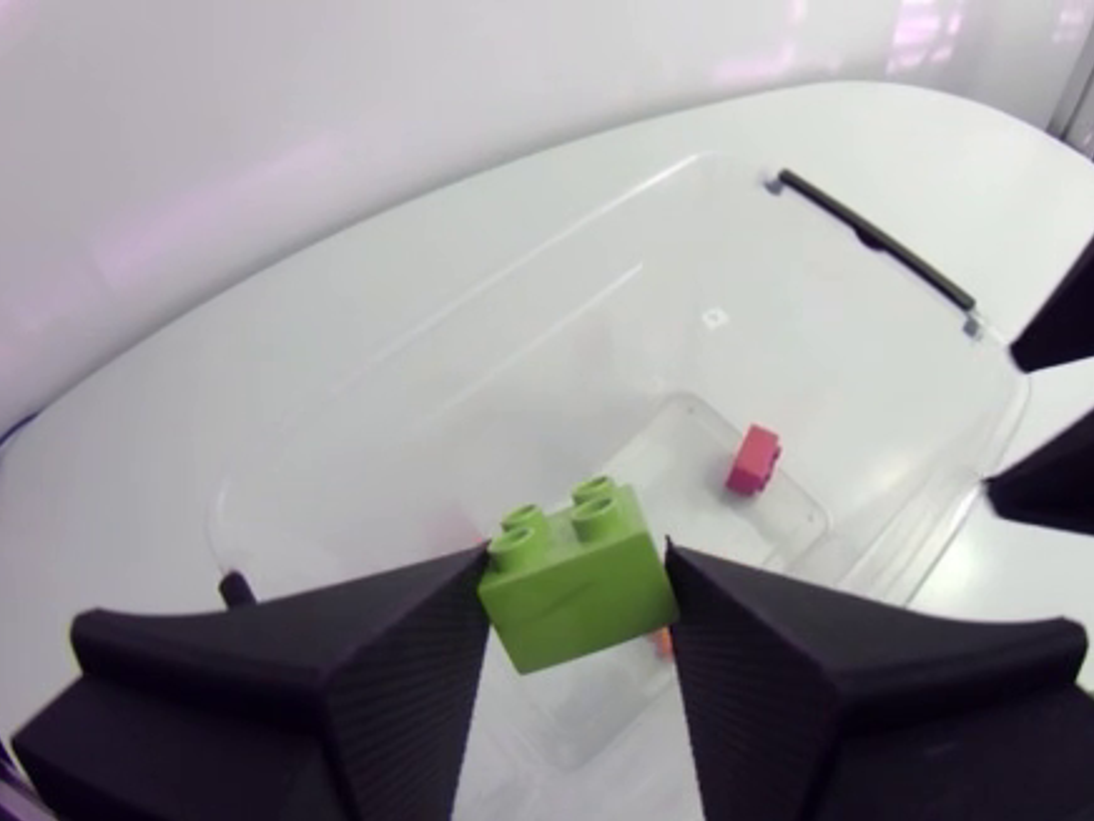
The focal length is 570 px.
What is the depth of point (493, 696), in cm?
29.4
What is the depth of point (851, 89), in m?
0.593
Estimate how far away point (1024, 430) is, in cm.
34.8
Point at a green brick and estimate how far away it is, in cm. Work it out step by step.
Position in the image: (578, 593)
Endpoints: (486, 606), (650, 544)
Apparent size = √((650 - 486)² + (606 - 544)²) = 175 px
Actual size ≈ 3.0 cm
Depth = focal length × actual size / apparent size = 570 × 3.0 / 175 = 9.8 cm
